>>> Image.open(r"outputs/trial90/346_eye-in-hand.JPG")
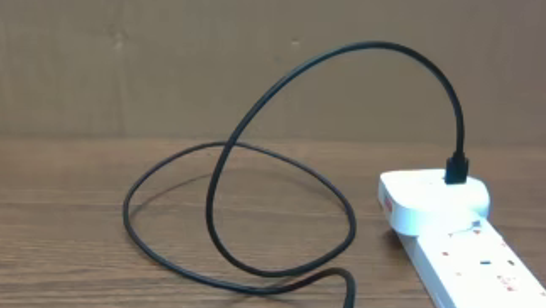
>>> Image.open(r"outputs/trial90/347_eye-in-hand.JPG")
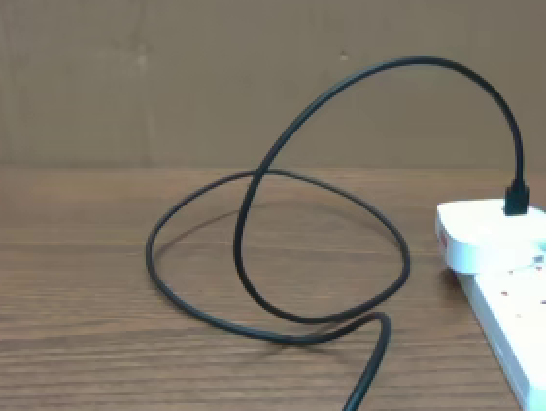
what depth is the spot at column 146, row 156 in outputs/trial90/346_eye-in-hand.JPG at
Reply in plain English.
Looks like 58.1 cm.
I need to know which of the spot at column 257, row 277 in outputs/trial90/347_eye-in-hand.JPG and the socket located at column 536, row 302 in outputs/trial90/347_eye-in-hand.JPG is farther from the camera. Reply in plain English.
The spot at column 257, row 277 in outputs/trial90/347_eye-in-hand.JPG, it's more distant.
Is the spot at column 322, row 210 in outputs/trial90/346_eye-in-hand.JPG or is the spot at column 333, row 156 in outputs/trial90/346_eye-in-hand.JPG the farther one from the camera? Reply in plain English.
The spot at column 333, row 156 in outputs/trial90/346_eye-in-hand.JPG sits farther back.
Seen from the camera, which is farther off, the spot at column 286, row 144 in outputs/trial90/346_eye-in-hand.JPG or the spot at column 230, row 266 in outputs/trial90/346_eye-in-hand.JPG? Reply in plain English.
My answer is the spot at column 286, row 144 in outputs/trial90/346_eye-in-hand.JPG.
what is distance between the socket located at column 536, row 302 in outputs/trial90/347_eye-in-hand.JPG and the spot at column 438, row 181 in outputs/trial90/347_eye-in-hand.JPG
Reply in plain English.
roughly 22.6 cm
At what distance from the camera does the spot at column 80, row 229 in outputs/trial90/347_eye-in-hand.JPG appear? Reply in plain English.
Close to 53.0 cm.
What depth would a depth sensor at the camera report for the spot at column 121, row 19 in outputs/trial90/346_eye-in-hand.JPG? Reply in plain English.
It's about 57.4 cm away.
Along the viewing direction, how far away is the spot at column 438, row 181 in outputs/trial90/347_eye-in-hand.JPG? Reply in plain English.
58.8 cm from the camera.
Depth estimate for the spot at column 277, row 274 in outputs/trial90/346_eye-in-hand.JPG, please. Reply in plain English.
Roughly 40.1 cm.
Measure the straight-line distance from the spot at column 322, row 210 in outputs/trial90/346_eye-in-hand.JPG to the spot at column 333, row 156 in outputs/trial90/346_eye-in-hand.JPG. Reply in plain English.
About 11.1 cm.
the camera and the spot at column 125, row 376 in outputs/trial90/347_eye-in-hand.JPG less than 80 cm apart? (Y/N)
Y.
